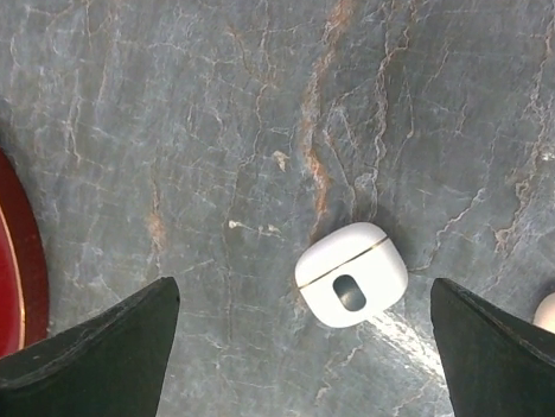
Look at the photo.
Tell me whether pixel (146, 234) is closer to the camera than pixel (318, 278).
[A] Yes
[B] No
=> [B]
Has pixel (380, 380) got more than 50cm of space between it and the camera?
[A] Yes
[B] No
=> [B]
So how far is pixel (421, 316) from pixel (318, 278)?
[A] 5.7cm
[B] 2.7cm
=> [A]
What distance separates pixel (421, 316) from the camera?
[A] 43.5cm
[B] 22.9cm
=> [B]
